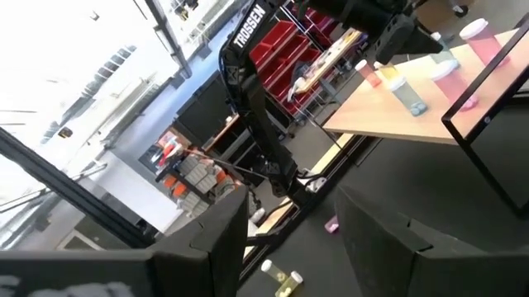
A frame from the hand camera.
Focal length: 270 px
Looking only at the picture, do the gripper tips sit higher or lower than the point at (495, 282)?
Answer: higher
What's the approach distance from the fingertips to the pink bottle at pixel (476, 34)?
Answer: 249 millimeters
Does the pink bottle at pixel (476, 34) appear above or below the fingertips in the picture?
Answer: above
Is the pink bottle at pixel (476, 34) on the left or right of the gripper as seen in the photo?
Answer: right
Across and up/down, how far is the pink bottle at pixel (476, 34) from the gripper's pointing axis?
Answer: right by 241 millimeters, then up by 75 millimeters
